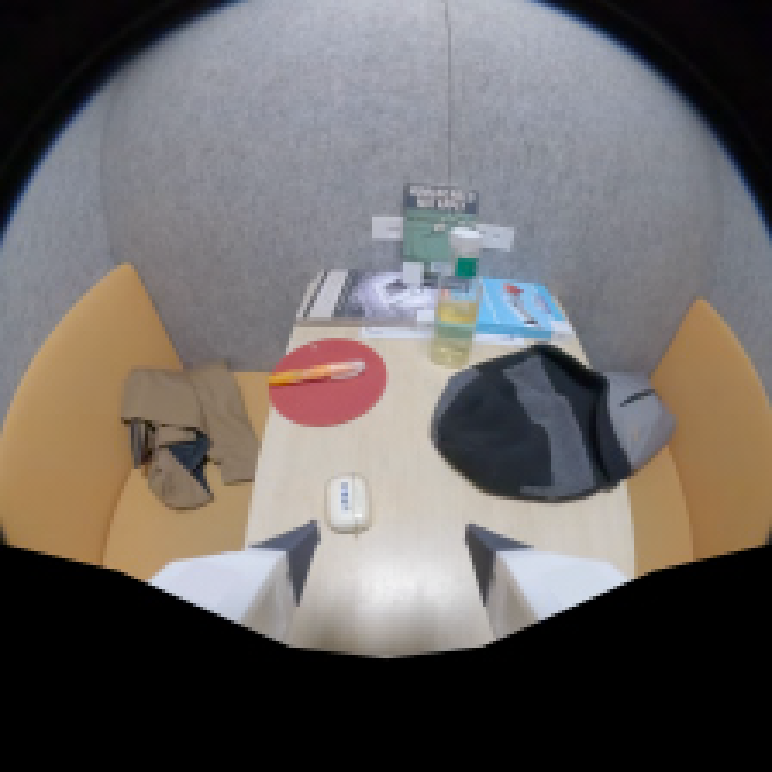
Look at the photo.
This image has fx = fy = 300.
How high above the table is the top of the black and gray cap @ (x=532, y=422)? 5.5 centimeters
